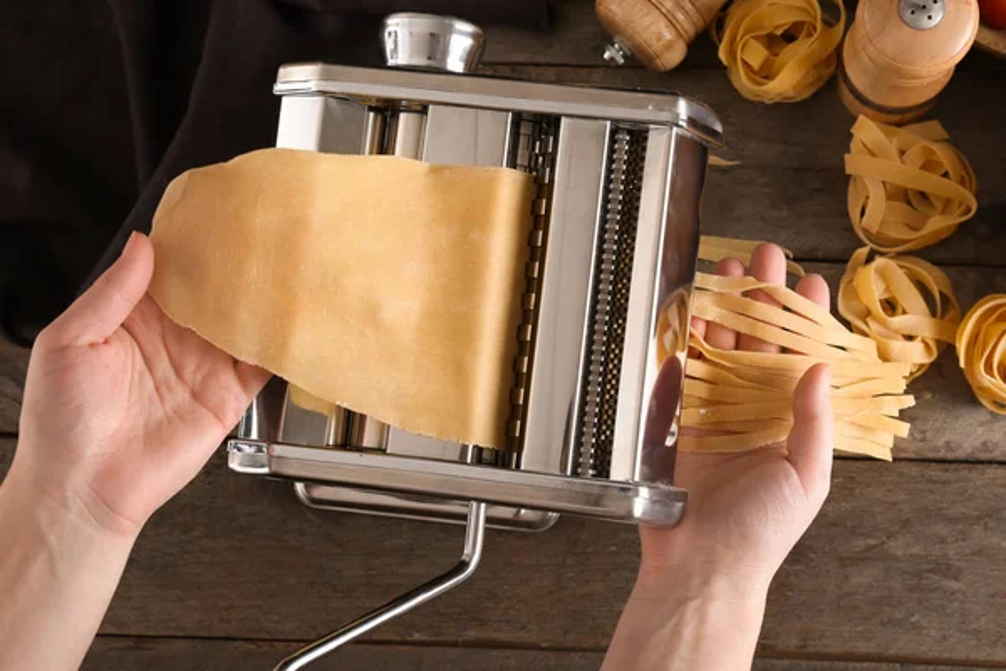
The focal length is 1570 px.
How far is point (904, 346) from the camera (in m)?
0.867
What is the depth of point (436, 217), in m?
0.736
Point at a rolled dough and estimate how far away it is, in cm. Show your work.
Pixel: (357, 280)
Endpoints: (156, 217), (515, 327)
Span in the image = sqrt((515 - 156)^2 + (327 - 217)^2) = 375 px
Actual span: about 17.5 cm
Distance from the camera = focal length * actual span / span in the image = 1570 * 17.5 / 375 = 73.3 cm
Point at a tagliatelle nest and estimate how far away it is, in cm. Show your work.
Pixel: (906, 185)
Endpoints: (852, 126), (951, 234)
Span in the image = sqrt((951 - 852)^2 + (234 - 126)^2) = 147 px
Actual span: about 8.1 cm
Distance from the camera = focal length * actual span / span in the image = 1570 * 8.1 / 147 = 86.5 cm
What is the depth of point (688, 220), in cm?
74.1
